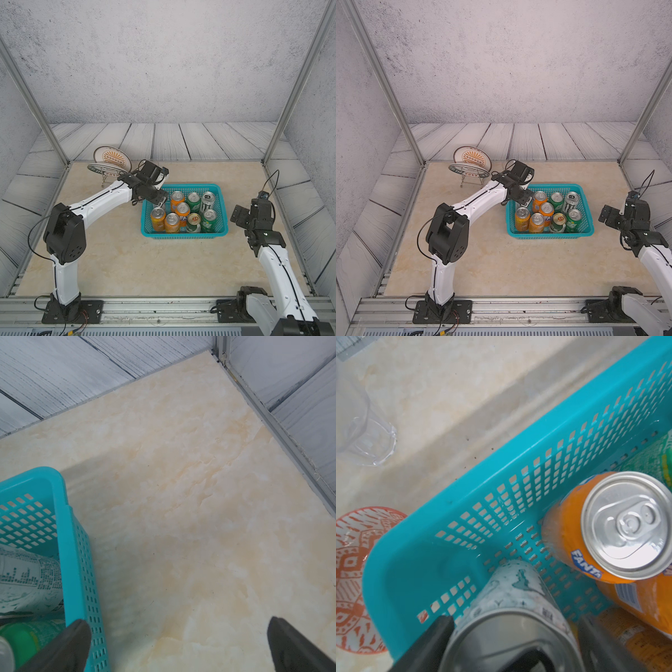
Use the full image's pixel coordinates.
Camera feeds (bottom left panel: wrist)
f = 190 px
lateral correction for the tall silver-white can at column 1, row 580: Left.
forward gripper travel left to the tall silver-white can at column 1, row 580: 0.05 meters.
